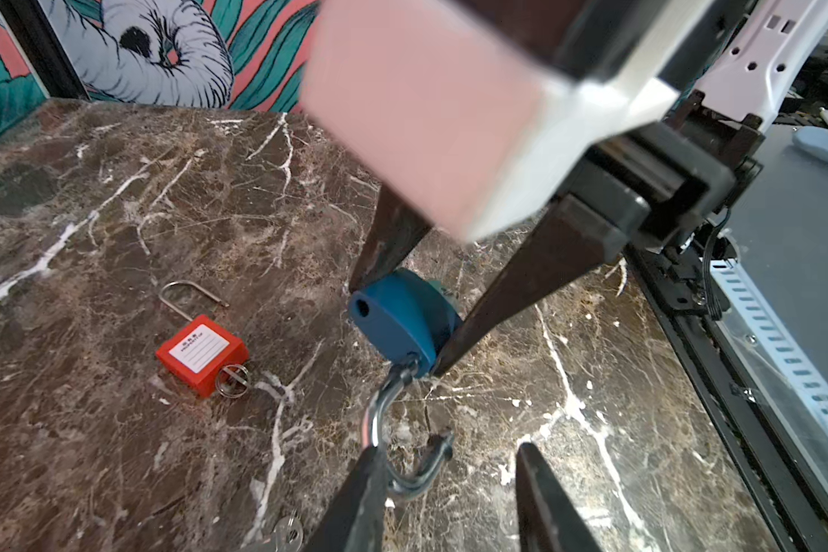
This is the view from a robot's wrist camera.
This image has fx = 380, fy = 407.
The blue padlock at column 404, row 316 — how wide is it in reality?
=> Around 3.4 centimetres, I'd say.
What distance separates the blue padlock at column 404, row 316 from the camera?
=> Maybe 13.4 centimetres.
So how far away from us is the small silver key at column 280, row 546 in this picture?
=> About 22.1 centimetres from the camera.
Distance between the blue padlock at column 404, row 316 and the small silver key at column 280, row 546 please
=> Roughly 18.5 centimetres in a straight line.
